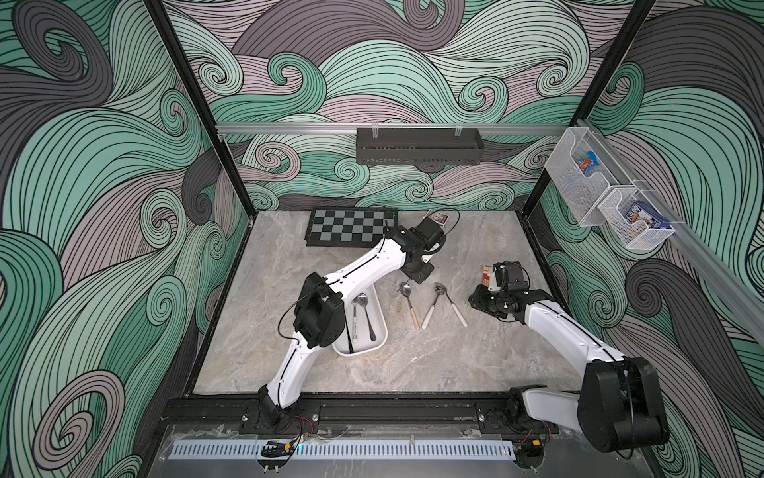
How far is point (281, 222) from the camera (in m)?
1.203
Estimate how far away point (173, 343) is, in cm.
80.2
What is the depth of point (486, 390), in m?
0.806
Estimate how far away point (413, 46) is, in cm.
80.2
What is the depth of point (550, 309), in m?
0.577
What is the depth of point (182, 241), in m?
0.836
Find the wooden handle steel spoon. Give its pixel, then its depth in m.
(405, 288), 0.973 m
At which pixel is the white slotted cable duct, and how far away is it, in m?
(363, 449), 0.712 m
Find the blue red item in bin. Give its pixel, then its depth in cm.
(587, 164), 84.8 cm
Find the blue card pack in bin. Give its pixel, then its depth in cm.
(637, 210), 68.6 cm
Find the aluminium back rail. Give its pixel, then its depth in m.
(393, 126), 0.953 m
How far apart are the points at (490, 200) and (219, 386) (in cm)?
117.4
